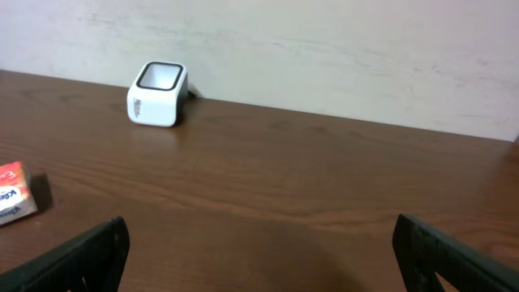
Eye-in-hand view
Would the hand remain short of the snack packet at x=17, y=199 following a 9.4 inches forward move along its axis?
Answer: no
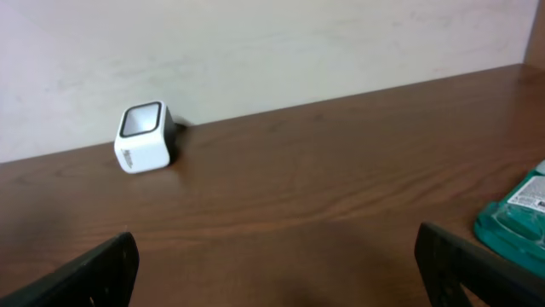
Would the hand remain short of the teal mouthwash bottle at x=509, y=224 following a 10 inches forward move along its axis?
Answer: no
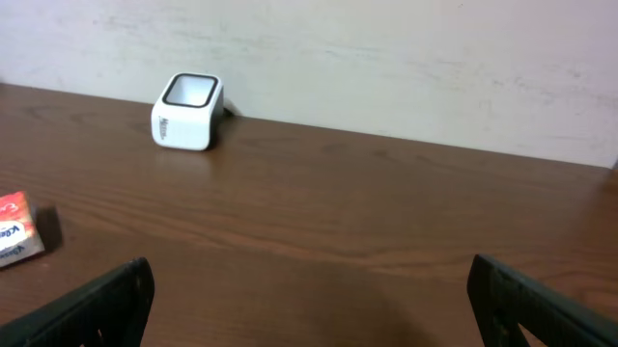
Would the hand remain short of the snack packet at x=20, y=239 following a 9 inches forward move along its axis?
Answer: no
